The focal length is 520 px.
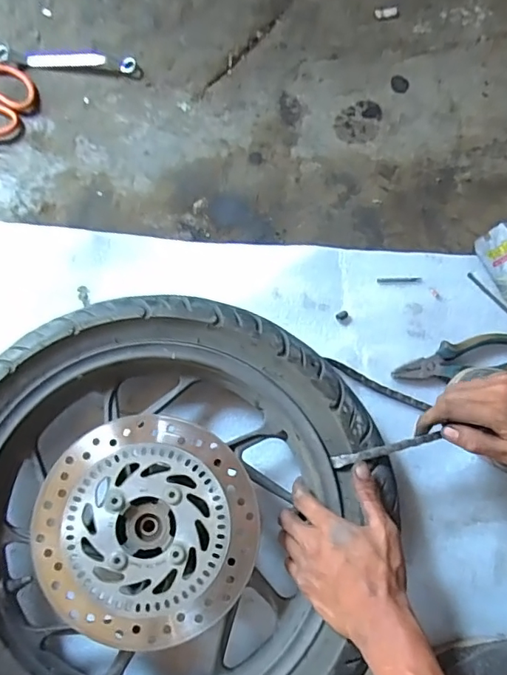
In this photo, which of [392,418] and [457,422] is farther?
[392,418]

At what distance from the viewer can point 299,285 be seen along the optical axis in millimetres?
645

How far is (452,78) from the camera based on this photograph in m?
0.727

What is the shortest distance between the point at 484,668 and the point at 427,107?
2.210ft

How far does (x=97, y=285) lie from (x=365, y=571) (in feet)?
1.471

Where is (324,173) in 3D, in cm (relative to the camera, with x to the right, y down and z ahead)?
(9.2, -20.9, 69.6)

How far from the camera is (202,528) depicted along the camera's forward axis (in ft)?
1.572

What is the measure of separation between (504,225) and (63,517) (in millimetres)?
613

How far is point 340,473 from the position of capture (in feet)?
1.706

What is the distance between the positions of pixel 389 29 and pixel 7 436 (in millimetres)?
711

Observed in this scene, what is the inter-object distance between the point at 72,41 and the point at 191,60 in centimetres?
16.5

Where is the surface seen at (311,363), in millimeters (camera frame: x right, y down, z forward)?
(61, 30, 542)

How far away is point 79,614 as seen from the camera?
1.499 feet

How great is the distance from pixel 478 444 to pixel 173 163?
508mm

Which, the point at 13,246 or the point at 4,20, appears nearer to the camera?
the point at 13,246

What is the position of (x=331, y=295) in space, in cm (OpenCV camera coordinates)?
(9.6, -4.8, 64.5)

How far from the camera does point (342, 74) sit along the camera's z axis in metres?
0.728

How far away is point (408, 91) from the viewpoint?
72.3 cm

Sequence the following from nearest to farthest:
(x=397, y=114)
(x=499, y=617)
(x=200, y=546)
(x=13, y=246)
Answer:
(x=200, y=546), (x=499, y=617), (x=13, y=246), (x=397, y=114)

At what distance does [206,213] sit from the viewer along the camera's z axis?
686mm

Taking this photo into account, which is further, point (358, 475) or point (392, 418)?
point (392, 418)

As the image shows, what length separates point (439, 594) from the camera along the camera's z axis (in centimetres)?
54.4

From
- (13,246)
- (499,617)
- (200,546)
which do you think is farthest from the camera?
(13,246)
